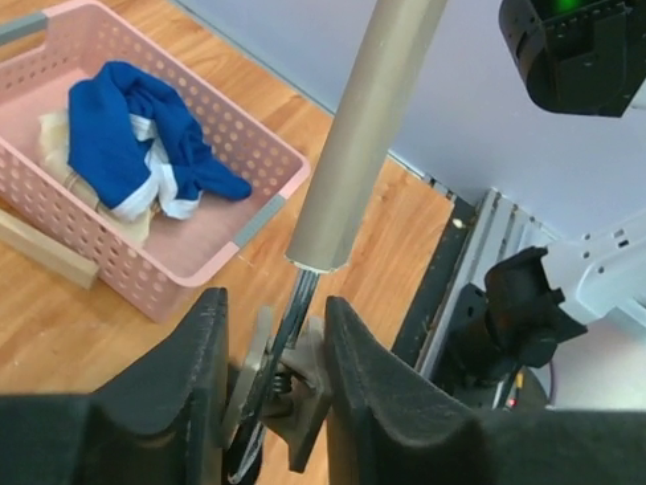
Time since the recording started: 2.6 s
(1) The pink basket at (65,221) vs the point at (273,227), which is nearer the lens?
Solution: the pink basket at (65,221)
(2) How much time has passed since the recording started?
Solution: 2.6 seconds have passed since the recording started.
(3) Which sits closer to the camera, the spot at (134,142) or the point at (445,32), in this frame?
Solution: the spot at (134,142)
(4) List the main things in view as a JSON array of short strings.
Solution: ["pink basket", "blue and white cloth", "cream cloth", "beige tube", "black gripper fingers", "wooden surface", "wooden strip", "black and white robot parts"]
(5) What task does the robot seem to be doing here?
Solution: It seems to be handling a long beige tube or handle with its gripper, near a container of cloth items.
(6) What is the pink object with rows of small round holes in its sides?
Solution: A plastic basket
